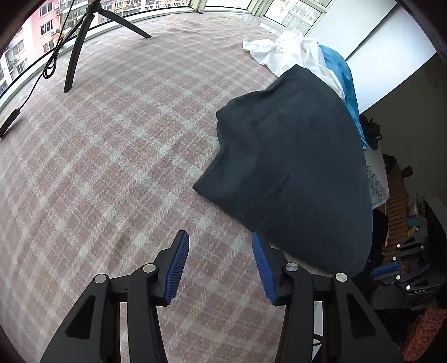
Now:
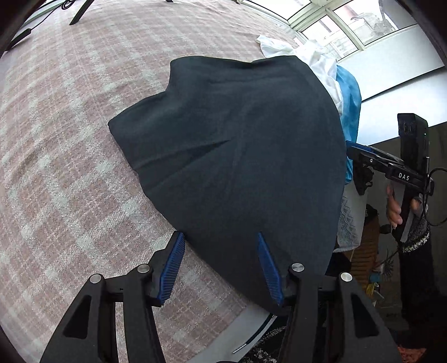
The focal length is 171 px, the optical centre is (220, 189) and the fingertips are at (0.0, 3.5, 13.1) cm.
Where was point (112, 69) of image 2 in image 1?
[154, 131]
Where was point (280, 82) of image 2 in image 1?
[300, 99]
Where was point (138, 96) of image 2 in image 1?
[196, 151]
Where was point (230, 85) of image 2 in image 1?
[270, 119]
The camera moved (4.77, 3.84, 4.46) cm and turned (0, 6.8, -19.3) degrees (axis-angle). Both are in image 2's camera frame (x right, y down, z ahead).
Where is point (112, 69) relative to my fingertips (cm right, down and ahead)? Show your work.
Match in image 1: (154, 131)
Lens distortion: too large to triangulate
Depth by eye: about 12.3 cm
Right of the camera: about -11.7 cm
Down from the camera: about -12.9 cm
From the fingertips = (right, down, depth) - fingertips = (-11.7, -12.9, 12.3) - (0.0, 3.5, 13.1) = (-11.7, -16.4, -0.8) cm
If I closed now, would that point be between the fingertips? no
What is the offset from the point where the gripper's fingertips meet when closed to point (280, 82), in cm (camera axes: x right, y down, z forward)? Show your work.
Match in image 1: (300, 99)
Lens distortion: too large to triangulate
Depth by eye: about 16.0 cm
Right of the camera: about 6.9 cm
Down from the camera: about -12.2 cm
From the fingertips = (right, down, depth) - fingertips = (6.9, -12.2, 16.0) - (0.0, 3.5, 13.1) = (6.9, -15.7, 2.9) cm
If I closed now, would that point be between the fingertips? no
